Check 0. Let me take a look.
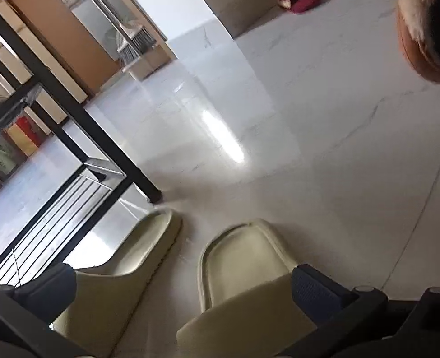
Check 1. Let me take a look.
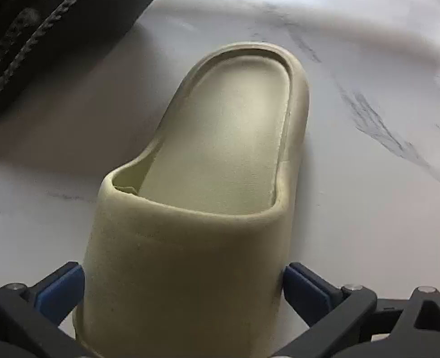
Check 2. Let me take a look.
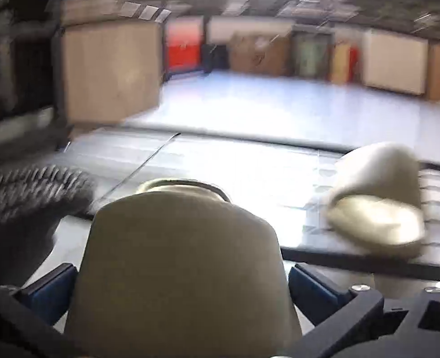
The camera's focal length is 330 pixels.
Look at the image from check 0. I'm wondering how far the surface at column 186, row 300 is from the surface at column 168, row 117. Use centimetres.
Approx. 53.7 cm.
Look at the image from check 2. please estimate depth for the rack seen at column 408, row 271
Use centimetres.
Approx. 24.4 cm.
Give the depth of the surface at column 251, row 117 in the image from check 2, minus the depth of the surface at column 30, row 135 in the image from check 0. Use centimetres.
-152.5 cm.
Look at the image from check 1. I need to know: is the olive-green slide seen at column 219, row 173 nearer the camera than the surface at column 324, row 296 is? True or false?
False.
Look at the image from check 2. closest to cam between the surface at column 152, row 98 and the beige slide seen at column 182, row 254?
The beige slide seen at column 182, row 254.
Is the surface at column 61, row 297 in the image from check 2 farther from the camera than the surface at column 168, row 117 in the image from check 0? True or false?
False.
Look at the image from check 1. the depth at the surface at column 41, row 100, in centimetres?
Approx. 26.5 cm.
